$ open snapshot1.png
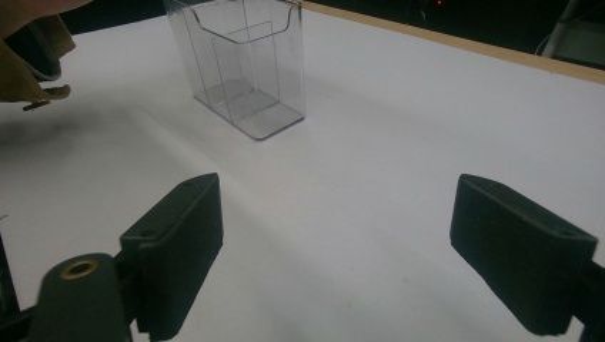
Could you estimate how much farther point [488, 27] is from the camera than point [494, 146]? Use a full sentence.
Relative to point [494, 146], point [488, 27] is further back by 1.307 meters.
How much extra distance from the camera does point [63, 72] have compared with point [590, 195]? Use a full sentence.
Subtracting the depth of point [590, 195] from that of point [63, 72] gives 0.183 meters.
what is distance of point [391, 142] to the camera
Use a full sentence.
The distance from the camera to point [391, 142] is 0.268 meters.
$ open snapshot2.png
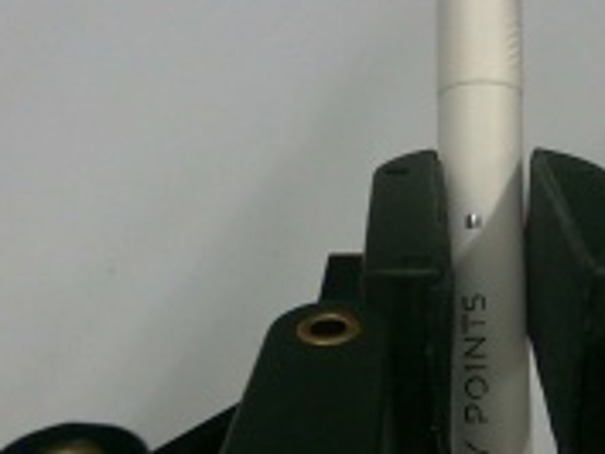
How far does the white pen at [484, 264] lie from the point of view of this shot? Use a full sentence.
The range from the camera to the white pen at [484, 264] is 0.095 meters.
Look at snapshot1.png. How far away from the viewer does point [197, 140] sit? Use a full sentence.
Point [197, 140] lies at roughly 0.278 meters from the camera.
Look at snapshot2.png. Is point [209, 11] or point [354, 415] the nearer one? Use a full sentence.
Looking at point [209, 11] and point [354, 415], the camera sits closer to point [354, 415].
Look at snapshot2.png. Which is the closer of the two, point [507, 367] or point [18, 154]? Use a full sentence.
For point [507, 367] versus point [18, 154], closer to the camera is point [507, 367].
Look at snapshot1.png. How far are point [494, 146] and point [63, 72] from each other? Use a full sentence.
The vector from point [494, 146] to point [63, 72] has a length of 0.503 meters.
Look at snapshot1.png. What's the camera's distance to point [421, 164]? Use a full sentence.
From the lens, point [421, 164] is about 0.246 meters away.
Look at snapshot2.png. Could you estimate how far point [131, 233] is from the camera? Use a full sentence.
In camera coordinates, point [131, 233] has a depth of 0.240 meters.
